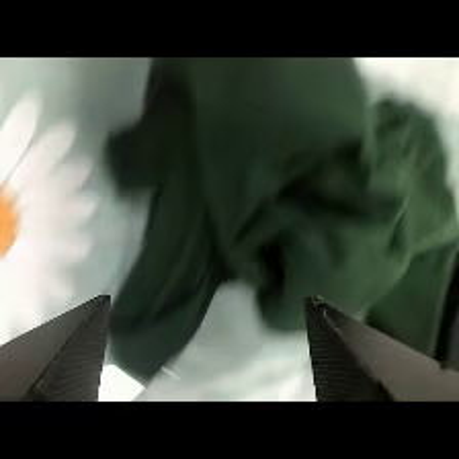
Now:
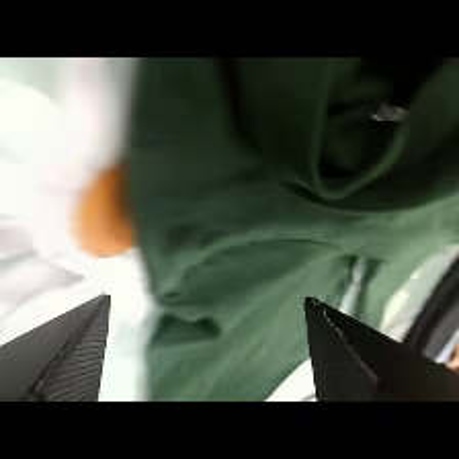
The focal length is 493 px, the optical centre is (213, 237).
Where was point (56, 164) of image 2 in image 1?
out of view
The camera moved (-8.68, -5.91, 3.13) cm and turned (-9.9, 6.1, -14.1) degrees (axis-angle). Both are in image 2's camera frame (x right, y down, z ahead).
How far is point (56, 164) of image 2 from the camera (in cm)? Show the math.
Same point in image 1: out of view, so can't triangulate
Estimated depth ≈ 14.2 cm
